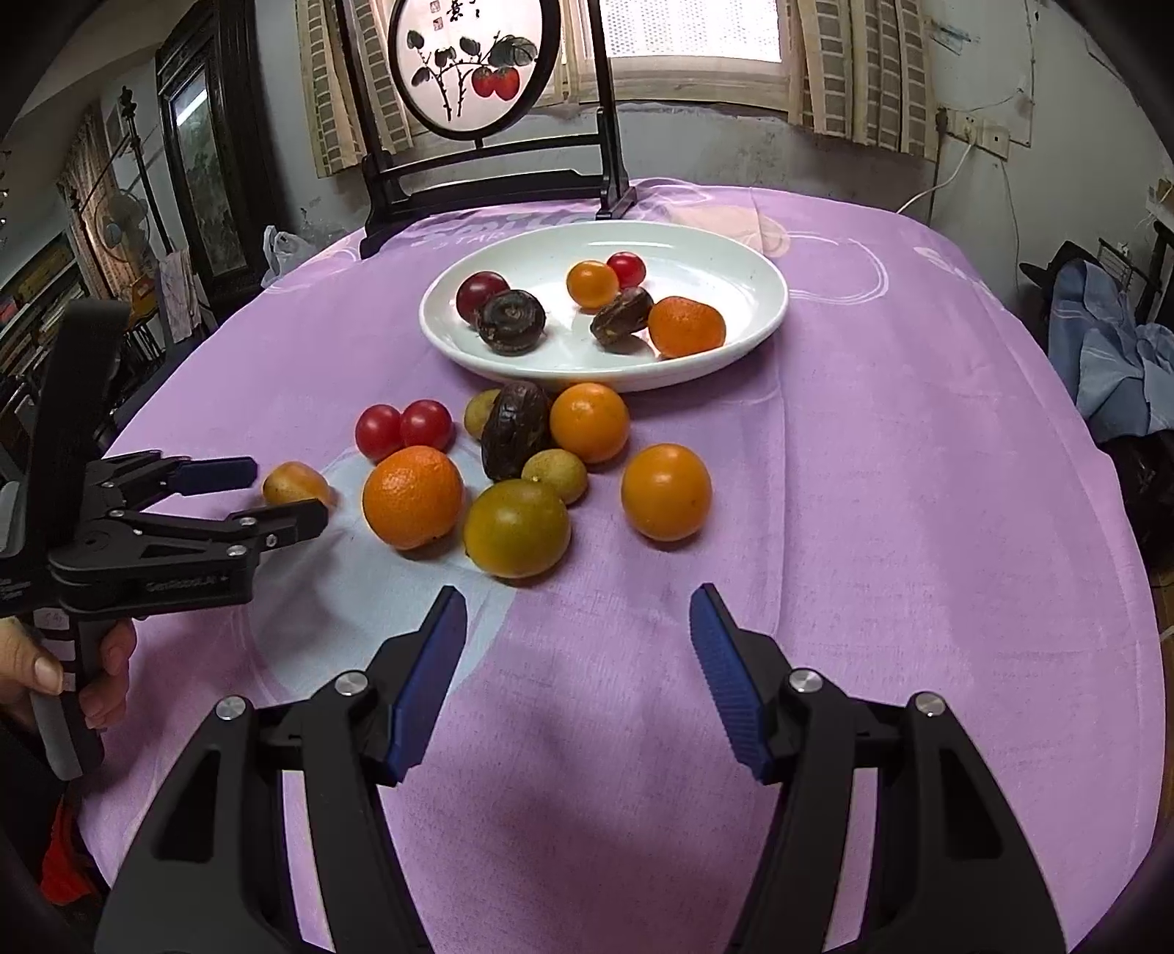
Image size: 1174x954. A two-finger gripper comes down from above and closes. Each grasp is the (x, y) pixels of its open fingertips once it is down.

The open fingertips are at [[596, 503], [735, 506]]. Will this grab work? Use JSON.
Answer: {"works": true}

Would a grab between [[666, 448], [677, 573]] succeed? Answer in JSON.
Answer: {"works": true}

